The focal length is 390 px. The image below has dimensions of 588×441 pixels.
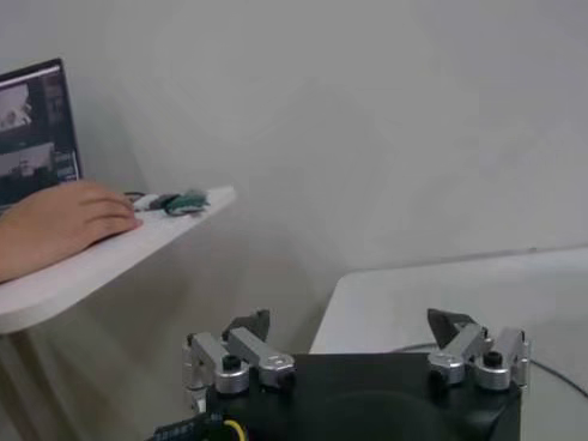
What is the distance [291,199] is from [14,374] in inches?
33.18

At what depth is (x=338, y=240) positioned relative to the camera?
0.697 metres

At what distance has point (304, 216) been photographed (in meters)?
0.703

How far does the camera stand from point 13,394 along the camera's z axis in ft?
3.288

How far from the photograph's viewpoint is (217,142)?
0.710 meters

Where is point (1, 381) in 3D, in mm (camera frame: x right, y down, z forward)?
(-687, 380, 985)

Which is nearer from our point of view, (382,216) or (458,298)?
(458,298)

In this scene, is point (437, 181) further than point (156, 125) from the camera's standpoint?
No

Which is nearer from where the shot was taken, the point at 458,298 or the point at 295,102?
the point at 458,298

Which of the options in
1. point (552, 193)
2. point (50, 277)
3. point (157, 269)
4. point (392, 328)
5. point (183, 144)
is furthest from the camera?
point (157, 269)

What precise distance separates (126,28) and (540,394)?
0.791m

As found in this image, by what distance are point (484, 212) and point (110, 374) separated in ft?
3.023

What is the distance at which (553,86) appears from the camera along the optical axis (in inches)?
20.55

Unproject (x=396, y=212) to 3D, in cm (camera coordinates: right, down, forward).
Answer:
(17.4, -1.3, 64.9)

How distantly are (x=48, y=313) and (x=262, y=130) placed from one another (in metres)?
0.446

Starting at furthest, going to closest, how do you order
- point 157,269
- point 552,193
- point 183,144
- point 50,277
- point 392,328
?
point 157,269
point 183,144
point 552,193
point 392,328
point 50,277

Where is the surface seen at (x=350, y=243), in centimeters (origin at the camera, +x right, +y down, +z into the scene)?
(10.1, 4.1, 69.3)

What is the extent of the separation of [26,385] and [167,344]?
1.382ft

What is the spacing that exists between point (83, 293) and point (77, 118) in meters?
0.562

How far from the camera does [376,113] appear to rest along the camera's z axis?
610 millimetres

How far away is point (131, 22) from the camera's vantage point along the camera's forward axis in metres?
0.688

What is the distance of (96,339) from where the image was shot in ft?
3.152

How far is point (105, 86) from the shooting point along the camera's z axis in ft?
2.439
